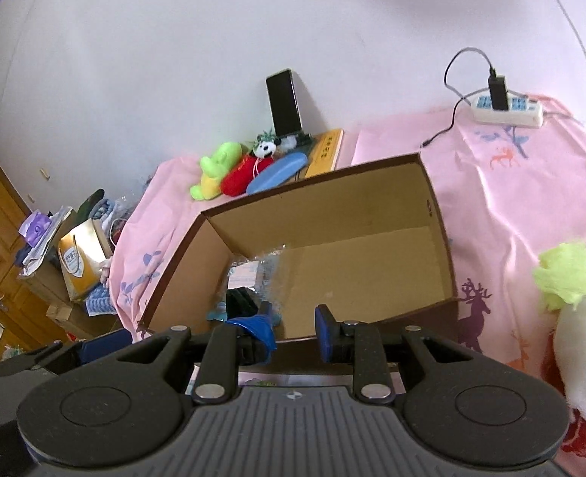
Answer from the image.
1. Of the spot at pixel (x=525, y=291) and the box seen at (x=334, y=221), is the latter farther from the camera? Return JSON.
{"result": true}
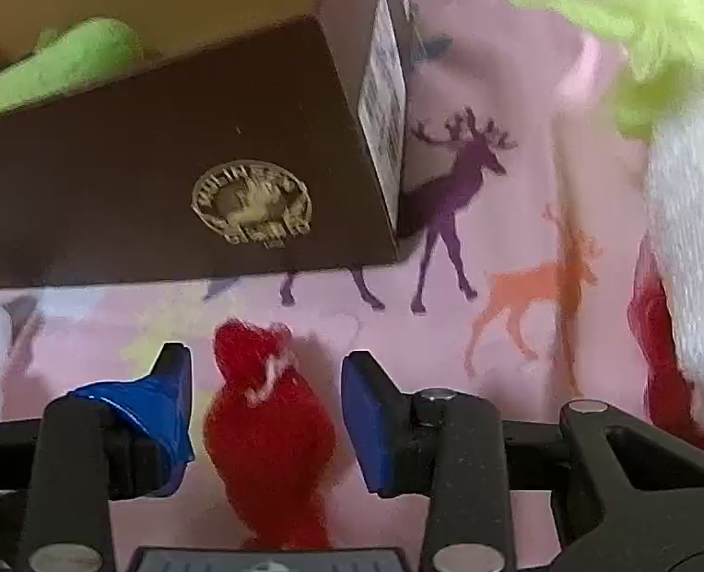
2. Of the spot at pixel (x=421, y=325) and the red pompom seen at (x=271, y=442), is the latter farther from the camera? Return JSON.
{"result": false}
